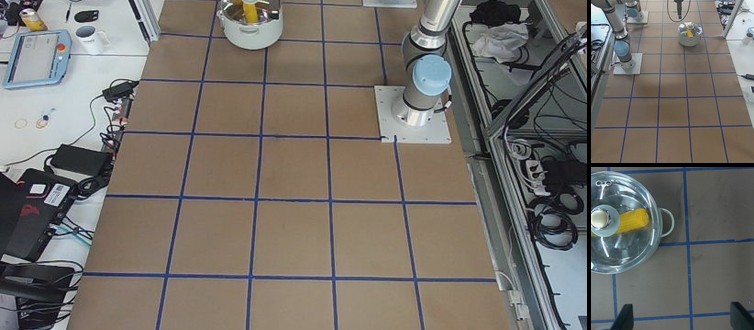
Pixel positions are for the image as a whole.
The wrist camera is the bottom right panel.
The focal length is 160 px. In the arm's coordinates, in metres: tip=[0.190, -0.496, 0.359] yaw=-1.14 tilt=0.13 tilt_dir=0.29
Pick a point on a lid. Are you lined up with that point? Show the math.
Lid: pixel (633, 251)
Spot straight below the gripper: (670, 268)
Offset right in the image ≈ -0.107 m
Offset up in the image ≈ 0.058 m
Image right, in the arm's axes = (cos(yaw), sin(yaw)) = (cos(-1.14), sin(-1.14)) = (0.418, -0.909)
Image up, in the arm's axes = (-sin(yaw), cos(yaw)) = (0.909, 0.418)
Move = offset right × image right + offset up × image up = -0.107 × (0.418, -0.909) + 0.058 × (0.909, 0.418) = (0.008, 0.122) m
New position = tip + move = (0.190, -0.496) + (0.008, 0.122) = (0.198, -0.374) m
Length of the move = √(0.008² + 0.122²) = 0.122 m
Lined up (within 0.02 m)? 0.122 ≥ 0.02, so no
